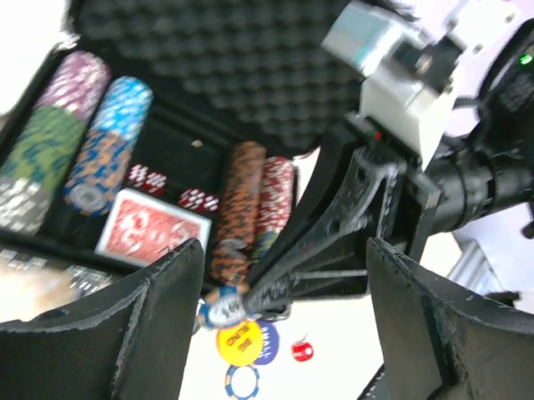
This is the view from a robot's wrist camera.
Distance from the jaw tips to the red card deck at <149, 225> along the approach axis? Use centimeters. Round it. 11 centimeters.
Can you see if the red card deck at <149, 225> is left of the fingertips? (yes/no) Yes.
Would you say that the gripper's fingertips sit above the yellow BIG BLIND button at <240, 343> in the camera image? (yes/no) Yes.
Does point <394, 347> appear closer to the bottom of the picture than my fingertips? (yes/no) Yes.
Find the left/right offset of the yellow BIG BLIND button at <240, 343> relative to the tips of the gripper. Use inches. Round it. Left by 2 inches.
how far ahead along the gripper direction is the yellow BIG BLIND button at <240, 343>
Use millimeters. 43 millimeters.
